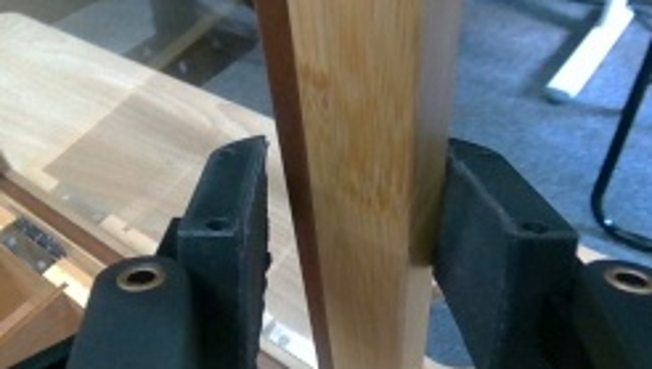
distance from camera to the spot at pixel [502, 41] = 162.7 centimeters
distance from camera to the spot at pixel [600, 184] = 107.6 centimeters
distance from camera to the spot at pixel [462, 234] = 9.1 centimeters
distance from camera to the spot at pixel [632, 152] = 127.7 centimeters
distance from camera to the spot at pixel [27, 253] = 25.1 centimeters
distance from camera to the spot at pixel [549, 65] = 152.9 centimeters
